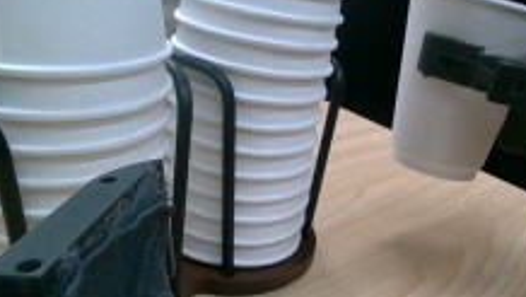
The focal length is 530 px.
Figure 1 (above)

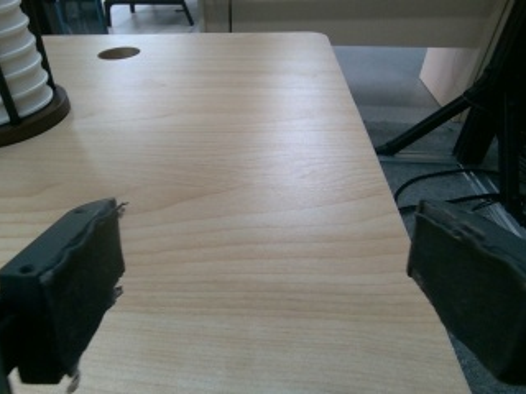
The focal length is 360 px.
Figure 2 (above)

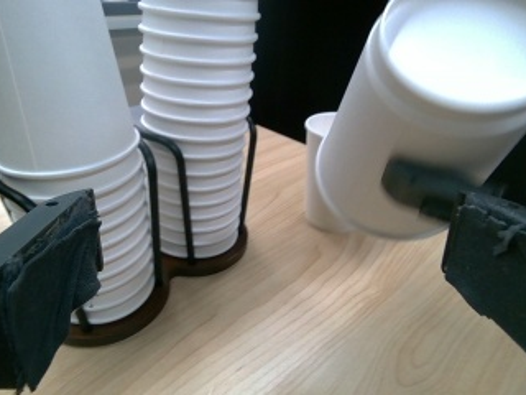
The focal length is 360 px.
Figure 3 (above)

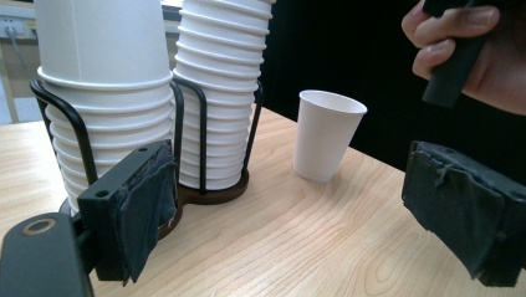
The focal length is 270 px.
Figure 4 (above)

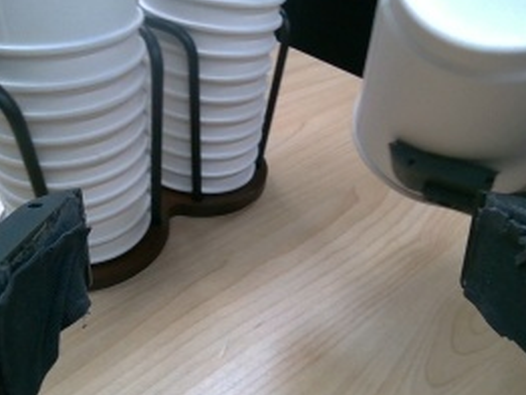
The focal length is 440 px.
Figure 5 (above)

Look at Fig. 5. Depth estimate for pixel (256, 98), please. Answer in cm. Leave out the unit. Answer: 28.5
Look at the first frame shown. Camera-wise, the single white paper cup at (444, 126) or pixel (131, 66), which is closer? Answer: pixel (131, 66)
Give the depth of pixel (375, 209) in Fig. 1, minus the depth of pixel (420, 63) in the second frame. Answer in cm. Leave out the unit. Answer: -192.8
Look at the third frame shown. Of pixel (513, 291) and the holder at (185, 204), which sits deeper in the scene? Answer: holder at (185, 204)
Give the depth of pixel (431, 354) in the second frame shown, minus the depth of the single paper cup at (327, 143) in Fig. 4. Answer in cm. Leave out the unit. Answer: -20.9
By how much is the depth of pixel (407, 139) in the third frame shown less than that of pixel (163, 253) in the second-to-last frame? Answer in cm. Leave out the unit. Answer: 9.2
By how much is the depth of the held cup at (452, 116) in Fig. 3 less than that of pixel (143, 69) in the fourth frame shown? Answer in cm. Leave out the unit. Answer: 5.3
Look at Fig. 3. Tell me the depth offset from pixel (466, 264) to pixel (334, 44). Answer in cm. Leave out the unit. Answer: 115.3
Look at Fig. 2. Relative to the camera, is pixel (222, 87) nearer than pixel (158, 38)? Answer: Yes
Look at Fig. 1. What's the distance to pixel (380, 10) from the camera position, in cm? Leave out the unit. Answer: 142.3
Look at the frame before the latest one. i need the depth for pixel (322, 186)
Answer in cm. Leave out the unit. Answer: 37.1
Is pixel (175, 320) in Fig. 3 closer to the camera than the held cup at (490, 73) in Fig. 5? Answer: No
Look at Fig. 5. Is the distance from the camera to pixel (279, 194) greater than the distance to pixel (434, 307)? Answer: Yes
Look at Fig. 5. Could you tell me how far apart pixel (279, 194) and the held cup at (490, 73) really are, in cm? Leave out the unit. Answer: 22.0
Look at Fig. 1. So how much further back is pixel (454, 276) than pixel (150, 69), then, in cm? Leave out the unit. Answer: 12.1
